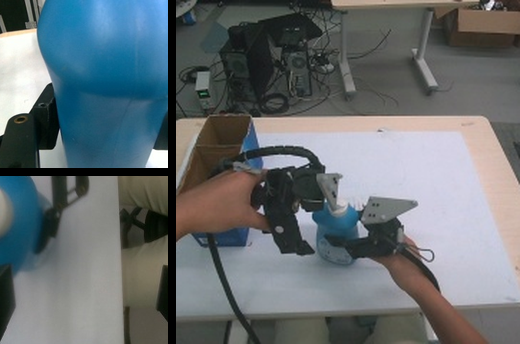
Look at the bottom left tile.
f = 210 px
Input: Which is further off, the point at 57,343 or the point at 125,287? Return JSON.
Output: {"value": "point at 125,287"}
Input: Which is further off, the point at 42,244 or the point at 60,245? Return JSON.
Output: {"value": "point at 60,245"}
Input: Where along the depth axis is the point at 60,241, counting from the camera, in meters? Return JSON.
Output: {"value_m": 0.300}
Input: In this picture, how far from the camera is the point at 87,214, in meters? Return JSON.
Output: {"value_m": 0.301}
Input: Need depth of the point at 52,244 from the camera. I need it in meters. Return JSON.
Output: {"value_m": 0.300}
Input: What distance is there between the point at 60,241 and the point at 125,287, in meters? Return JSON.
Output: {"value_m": 0.211}
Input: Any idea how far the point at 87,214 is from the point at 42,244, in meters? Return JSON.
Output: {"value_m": 0.135}
